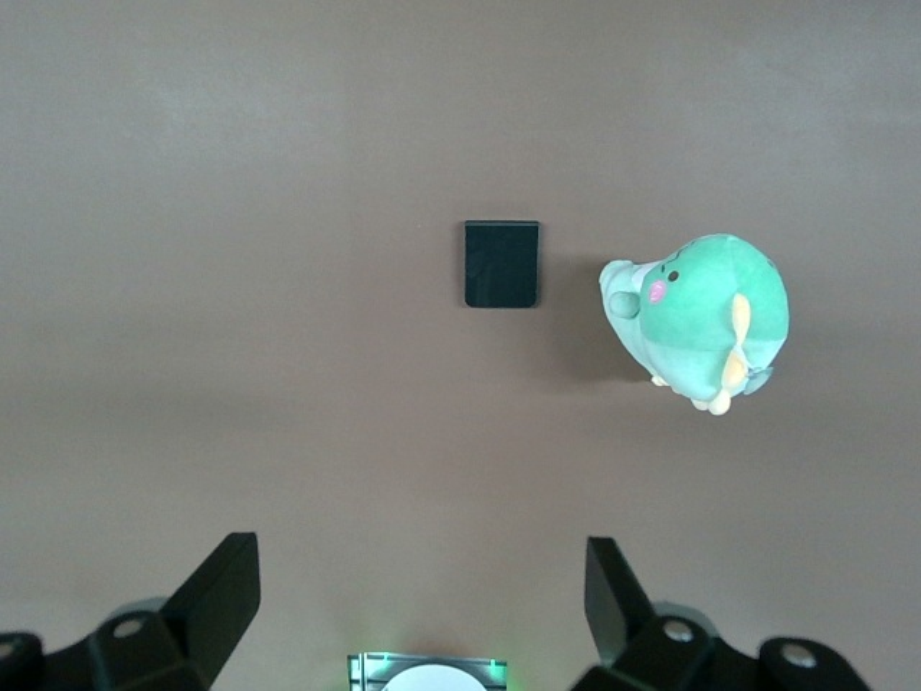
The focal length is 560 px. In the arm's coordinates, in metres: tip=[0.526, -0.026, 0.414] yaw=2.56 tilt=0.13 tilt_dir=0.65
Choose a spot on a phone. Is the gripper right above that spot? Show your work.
Phone: pixel (501, 264)
Where the gripper would land: (467, 307)
Error right in the picture ≈ 0.035 m
Error up in the picture ≈ 0.043 m
Picture right, in the arm's axes = (cos(yaw), sin(yaw)) = (cos(2.56), sin(2.56)) = (-0.836, 0.549)
Picture up, in the arm's axes = (-sin(yaw), cos(yaw)) = (-0.549, -0.836)
Move = error right * picture right + error up * picture up = 0.035 * (-0.836, 0.549) + 0.043 * (-0.549, -0.836) = (-0.053, -0.017) m
New position = tip + move = (0.526, -0.026) + (-0.053, -0.017) = (0.473, -0.043) m
Length of the move = sqrt((-0.053)^2 + (-0.017)^2) = 0.056 m
Lined up (within 0.02 m)? 0.056 >= 0.02, so no
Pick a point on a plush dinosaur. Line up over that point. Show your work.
Plush dinosaur: pixel (704, 318)
Where the gripper would land: (467, 307)
Error right in the picture ≈ 0.172 m
Error up in the picture ≈ 0.021 m
Picture right, in the arm's axes = (cos(yaw), sin(yaw)) = (cos(2.56), sin(2.56)) = (-0.836, 0.549)
Picture up, in the arm's axes = (-sin(yaw), cos(yaw)) = (-0.549, -0.836)
Move = error right * picture right + error up * picture up = 0.172 * (-0.836, 0.549) + 0.021 * (-0.549, -0.836) = (-0.155, 0.077) m
New position = tip + move = (0.526, -0.026) + (-0.155, 0.077) = (0.371, 0.051) m
Length of the move = sqrt((-0.155)^2 + 0.077^2) = 0.173 m
Lined up already (within 0.02 m)? 0.173 >= 0.02, so no
